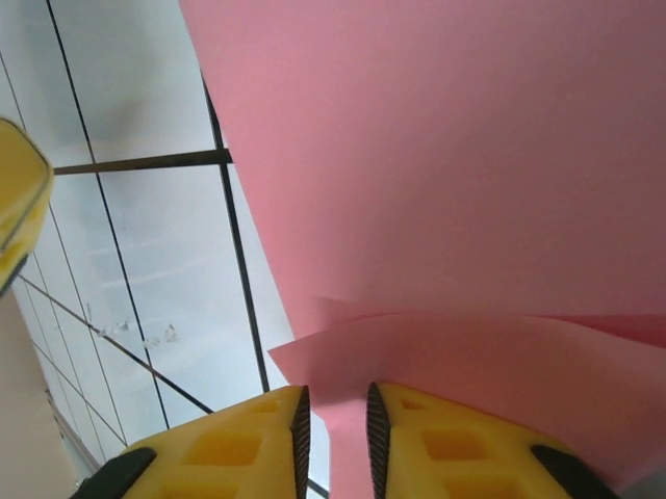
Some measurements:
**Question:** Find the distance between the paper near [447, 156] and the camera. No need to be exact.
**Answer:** About 6 cm.

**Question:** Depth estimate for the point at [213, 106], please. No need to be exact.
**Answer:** About 10 cm.

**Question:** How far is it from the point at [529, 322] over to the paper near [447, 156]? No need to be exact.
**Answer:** About 3 cm.

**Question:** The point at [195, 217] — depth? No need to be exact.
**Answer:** About 13 cm.

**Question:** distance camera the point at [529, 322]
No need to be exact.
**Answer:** About 6 cm.

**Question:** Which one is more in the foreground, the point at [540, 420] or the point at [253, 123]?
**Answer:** The point at [540, 420].

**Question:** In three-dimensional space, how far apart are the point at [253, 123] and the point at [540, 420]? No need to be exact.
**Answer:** About 8 cm.

